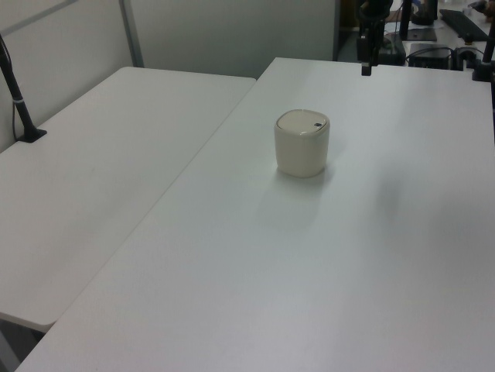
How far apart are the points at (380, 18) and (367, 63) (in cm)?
9.9
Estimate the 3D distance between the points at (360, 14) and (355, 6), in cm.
2.1
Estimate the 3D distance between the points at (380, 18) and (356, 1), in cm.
6.4
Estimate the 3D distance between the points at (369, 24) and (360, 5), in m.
0.04
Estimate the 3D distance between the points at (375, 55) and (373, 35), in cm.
8.3
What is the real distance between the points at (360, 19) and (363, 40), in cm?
4.9
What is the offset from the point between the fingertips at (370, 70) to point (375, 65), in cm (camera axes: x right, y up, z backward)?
1.7, 1.5, -1.6
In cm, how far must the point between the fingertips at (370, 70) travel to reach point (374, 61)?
2.9
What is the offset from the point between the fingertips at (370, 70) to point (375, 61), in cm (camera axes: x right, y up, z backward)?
1.6, 2.3, -1.0
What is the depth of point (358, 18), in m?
1.02
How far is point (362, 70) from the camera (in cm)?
107.9
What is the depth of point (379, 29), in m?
1.06
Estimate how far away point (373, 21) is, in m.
1.01
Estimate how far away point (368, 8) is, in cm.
99.7
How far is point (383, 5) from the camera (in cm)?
99.5
